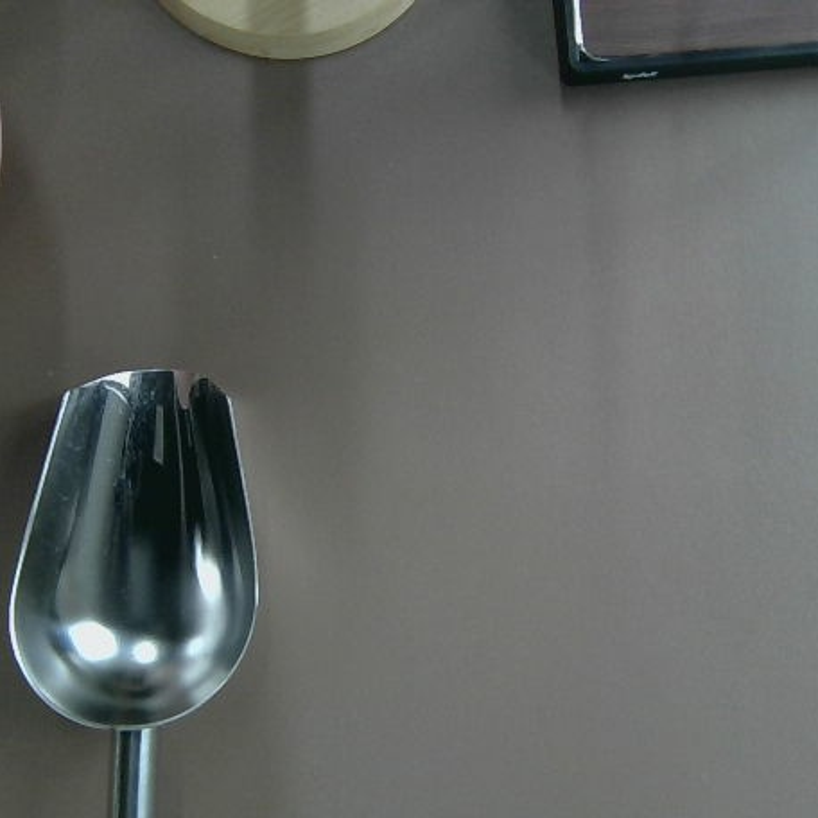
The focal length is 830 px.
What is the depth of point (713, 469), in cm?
38.4
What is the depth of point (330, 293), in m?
0.38
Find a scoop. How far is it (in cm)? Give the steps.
Pixel: (135, 578)
Opposite edges: (14, 584), (248, 639)
Size in the image = sqrt((248 - 14)**2 + (639 - 584)**2) = 240 px
True size ~ 9.6 cm
Distance = focal length * true size / size in the image = 830 * 9.6 / 240 = 33.2 cm
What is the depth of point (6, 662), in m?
0.37
